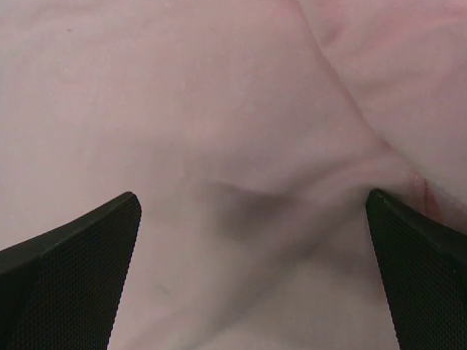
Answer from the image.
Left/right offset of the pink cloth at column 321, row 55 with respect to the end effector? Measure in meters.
Right by 0.027 m.

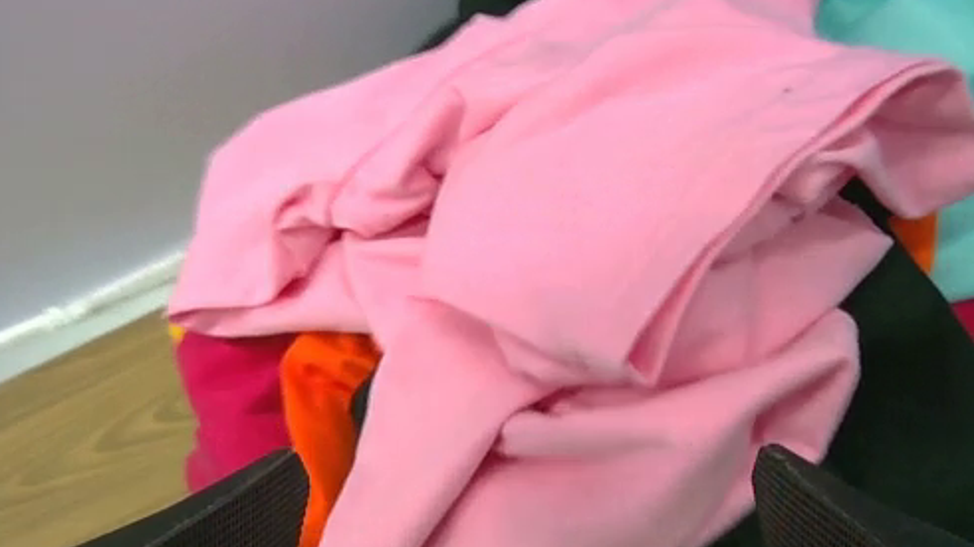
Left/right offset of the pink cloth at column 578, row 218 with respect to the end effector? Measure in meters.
Right by 0.013 m.

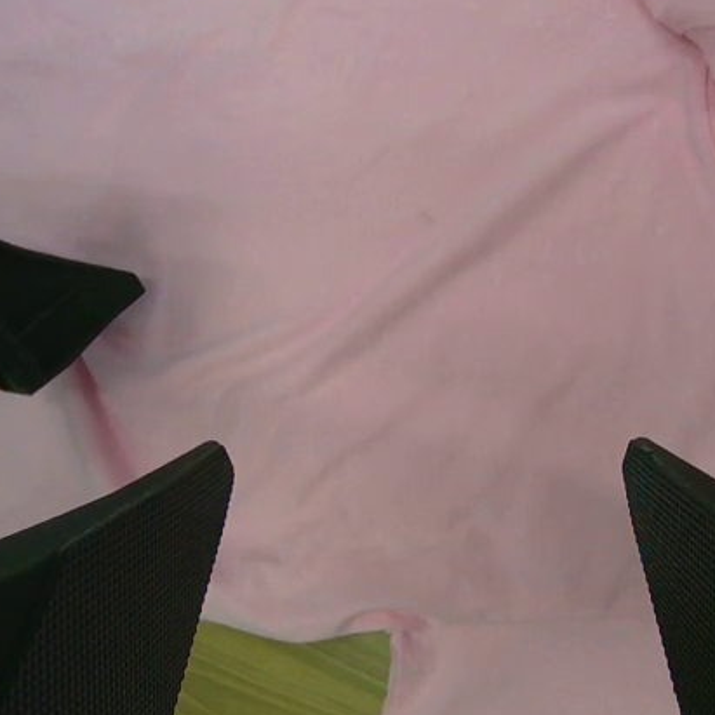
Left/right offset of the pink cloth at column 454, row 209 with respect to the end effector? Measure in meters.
Right by 0.009 m.

